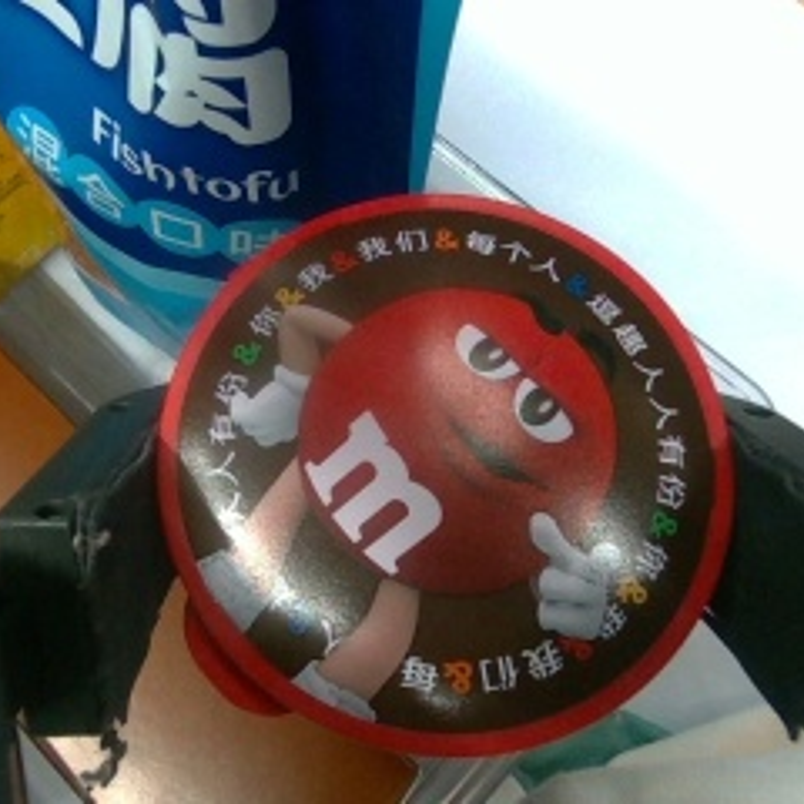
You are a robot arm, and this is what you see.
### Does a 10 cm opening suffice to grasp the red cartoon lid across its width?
yes

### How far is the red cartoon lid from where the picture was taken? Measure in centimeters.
8.1

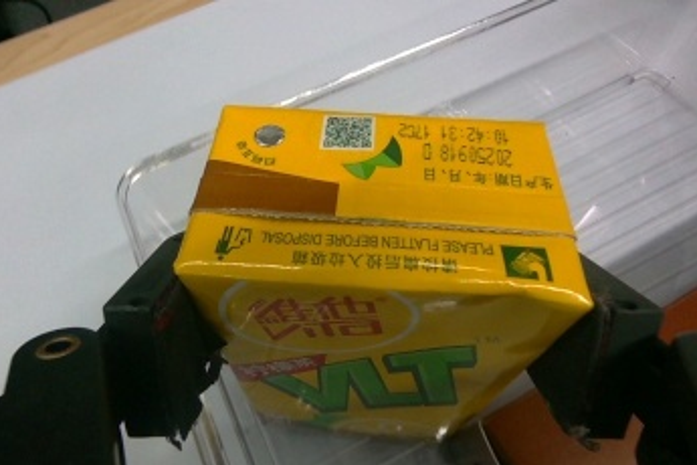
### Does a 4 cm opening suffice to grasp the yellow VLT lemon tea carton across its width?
no

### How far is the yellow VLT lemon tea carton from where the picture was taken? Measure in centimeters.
7.2

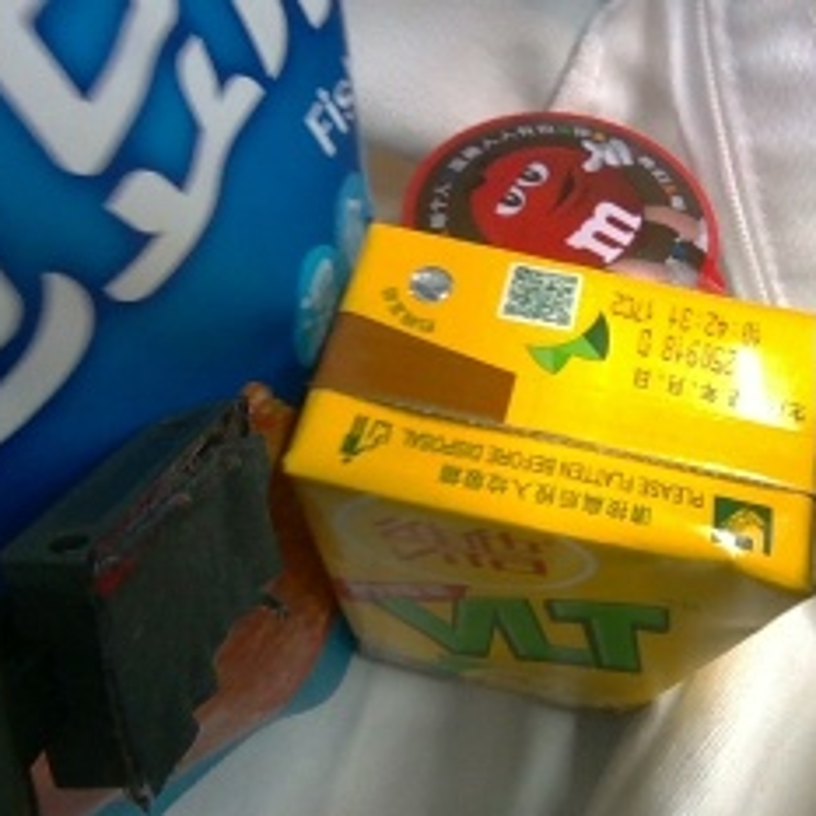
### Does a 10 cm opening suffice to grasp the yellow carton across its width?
yes

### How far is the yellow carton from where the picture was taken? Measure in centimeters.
9.0

